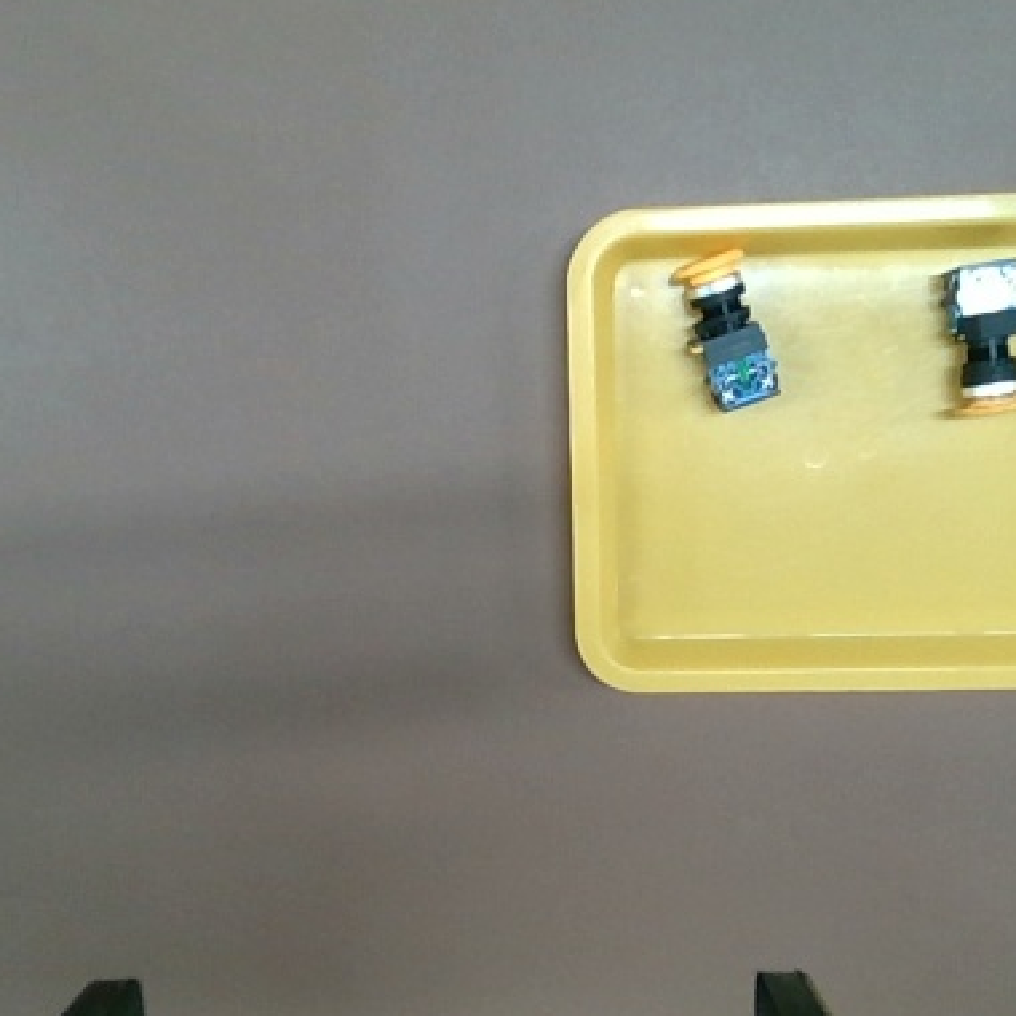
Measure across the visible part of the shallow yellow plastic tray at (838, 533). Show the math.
Real size ~ 26.3 cm
Edges: (895, 202), (906, 688)
Size in the image = sqrt((906 - 895)**2 + (688 - 202)**2) = 486 px
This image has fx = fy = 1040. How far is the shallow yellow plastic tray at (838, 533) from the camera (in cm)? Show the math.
Depth = focal length * real size / size in the image = 1040 * 26.3 / 486 = 56.3 cm
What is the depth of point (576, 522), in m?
0.581
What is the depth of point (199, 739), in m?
0.658
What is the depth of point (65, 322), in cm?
59.3
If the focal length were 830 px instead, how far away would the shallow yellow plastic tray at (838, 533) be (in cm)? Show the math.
Depth = focal length * real size / size in the image = 830 * 26.3 / 486 = 44.9 cm
